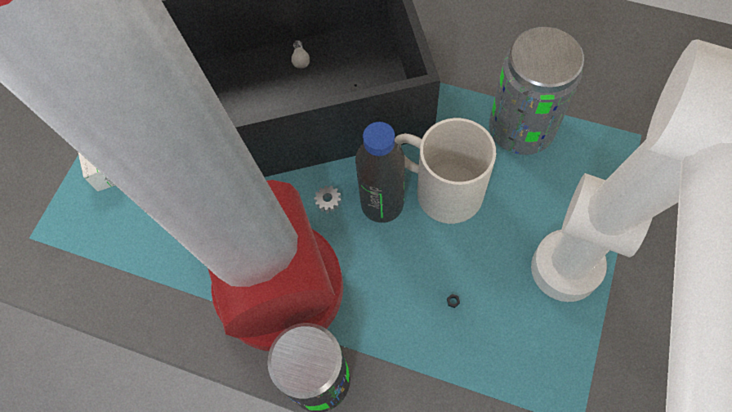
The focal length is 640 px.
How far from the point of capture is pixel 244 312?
1.821 feet

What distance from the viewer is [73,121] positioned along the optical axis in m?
0.29

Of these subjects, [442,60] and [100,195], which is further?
[442,60]

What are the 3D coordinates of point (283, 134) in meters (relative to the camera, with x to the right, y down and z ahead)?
(-0.090, -0.078, 0.693)

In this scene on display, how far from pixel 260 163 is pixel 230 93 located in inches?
5.28

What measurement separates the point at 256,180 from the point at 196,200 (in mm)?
65

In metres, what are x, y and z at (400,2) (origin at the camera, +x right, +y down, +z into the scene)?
(0.040, -0.234, 0.733)

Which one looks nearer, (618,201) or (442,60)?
(618,201)

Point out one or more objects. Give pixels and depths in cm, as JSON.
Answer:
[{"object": "bulb", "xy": [300, 55], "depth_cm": 80.8}, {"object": "can", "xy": [309, 367], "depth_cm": 55.6}, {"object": "jar", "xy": [535, 89], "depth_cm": 64.5}, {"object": "bottle", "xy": [381, 173], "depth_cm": 63.1}]

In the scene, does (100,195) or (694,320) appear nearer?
(694,320)

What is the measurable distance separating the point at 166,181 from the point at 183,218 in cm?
5.1

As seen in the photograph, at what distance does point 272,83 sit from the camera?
32.29 inches

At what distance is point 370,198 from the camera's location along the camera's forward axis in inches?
26.85

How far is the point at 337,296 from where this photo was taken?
0.67m

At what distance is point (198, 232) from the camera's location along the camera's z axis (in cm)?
43.2

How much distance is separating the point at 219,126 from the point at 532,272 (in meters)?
0.44

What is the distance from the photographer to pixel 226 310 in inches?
22.36

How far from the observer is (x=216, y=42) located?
0.81m
